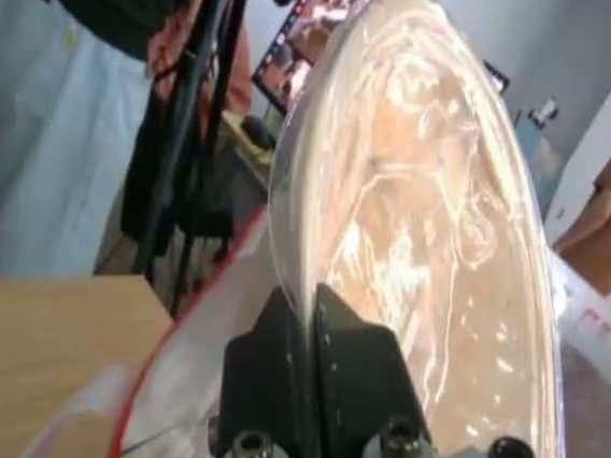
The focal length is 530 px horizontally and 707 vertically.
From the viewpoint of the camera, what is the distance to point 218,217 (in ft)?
5.381

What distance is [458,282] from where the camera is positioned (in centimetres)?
21.7

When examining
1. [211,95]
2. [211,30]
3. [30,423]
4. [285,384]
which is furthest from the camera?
[211,95]

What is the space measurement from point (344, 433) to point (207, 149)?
47.09 inches

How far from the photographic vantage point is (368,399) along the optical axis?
0.350 ft

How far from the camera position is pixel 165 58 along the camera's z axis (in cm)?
90.2

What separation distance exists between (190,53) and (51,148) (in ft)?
1.027

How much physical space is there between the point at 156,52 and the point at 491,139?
74.2cm

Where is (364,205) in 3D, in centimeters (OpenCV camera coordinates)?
(2.1, -0.6, 19.5)

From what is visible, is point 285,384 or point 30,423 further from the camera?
point 30,423

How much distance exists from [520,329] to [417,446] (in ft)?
0.474

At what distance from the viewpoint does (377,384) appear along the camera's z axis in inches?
4.33

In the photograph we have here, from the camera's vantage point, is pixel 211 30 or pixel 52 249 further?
pixel 211 30

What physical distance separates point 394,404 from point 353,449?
0.012 metres

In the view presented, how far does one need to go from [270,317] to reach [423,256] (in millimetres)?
96

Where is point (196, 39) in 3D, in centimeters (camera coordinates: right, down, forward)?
(-20.1, -25.8, 96.0)

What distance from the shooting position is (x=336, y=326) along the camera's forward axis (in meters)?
0.126

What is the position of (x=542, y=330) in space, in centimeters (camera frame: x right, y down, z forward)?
(9.7, 3.2, 22.4)

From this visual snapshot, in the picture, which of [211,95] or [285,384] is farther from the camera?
[211,95]

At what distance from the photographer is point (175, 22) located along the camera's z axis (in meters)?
0.905

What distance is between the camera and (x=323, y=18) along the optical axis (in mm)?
1446

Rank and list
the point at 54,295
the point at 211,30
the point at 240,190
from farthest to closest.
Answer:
the point at 240,190, the point at 211,30, the point at 54,295

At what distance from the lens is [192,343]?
17.7 centimetres
